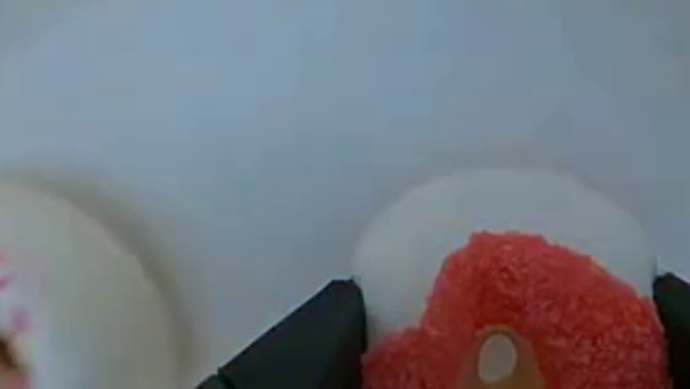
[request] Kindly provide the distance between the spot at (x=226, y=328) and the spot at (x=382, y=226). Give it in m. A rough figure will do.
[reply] approximately 0.03 m
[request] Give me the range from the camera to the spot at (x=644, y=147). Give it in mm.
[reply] approximately 104 mm
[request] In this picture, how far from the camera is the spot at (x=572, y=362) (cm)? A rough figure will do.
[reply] approximately 9 cm
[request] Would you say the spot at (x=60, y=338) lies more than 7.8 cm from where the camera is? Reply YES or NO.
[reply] YES
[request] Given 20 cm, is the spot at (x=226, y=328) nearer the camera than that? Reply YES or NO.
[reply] YES
